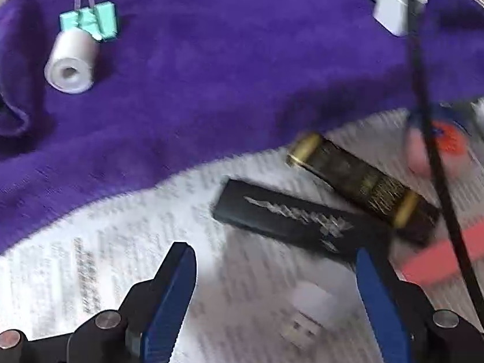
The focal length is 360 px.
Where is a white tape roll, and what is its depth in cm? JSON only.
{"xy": [71, 64], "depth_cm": 17.9}
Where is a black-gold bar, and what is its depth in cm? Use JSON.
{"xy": [350, 176], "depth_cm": 16.3}
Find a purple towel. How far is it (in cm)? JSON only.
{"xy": [241, 46], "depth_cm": 22.0}
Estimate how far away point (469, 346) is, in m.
0.062
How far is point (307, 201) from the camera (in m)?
0.155
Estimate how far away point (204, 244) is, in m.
0.154
